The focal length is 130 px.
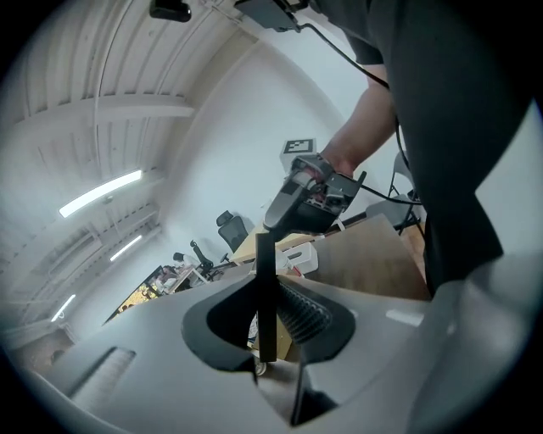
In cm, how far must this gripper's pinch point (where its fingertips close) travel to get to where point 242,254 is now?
114.0

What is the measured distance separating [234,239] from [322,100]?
7.483ft

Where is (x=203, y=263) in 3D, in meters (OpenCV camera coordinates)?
(-1.600, 1.248, 2.896)

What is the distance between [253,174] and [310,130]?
3.026 ft

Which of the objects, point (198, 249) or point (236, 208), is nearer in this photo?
point (236, 208)

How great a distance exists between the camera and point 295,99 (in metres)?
1.097

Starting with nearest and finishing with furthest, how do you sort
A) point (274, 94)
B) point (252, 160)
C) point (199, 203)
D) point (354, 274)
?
point (354, 274), point (274, 94), point (252, 160), point (199, 203)

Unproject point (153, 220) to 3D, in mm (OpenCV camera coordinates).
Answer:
(-4015, 260, 3675)

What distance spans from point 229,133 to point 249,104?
459 millimetres

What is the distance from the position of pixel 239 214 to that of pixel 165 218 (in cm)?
281.5

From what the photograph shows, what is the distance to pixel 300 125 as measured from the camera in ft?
4.056

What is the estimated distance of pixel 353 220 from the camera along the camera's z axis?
5.095 ft

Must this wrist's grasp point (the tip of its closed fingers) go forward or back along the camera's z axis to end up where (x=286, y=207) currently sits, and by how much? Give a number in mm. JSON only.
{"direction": "forward", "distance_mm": 65}

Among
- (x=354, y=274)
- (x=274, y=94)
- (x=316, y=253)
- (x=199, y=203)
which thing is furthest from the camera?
(x=199, y=203)

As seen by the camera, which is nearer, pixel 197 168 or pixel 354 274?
pixel 354 274

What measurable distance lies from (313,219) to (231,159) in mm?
1815

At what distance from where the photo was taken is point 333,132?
3.794ft

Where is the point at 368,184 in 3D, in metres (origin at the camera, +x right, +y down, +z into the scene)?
(1.174, -0.339, 1.237)

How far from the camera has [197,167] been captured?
199.1cm

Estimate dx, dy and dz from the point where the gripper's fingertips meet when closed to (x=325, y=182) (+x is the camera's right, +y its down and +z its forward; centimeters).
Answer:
(8.1, -10.1, 7.3)

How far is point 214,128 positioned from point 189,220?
221.9 centimetres

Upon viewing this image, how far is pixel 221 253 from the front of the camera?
304.4cm

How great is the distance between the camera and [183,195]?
2471mm

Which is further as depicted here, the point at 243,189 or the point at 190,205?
the point at 190,205

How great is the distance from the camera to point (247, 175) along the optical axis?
1.774m

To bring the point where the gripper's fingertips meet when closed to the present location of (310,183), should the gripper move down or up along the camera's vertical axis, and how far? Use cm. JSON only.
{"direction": "up", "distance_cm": 9.9}

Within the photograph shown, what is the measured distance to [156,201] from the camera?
9.985ft
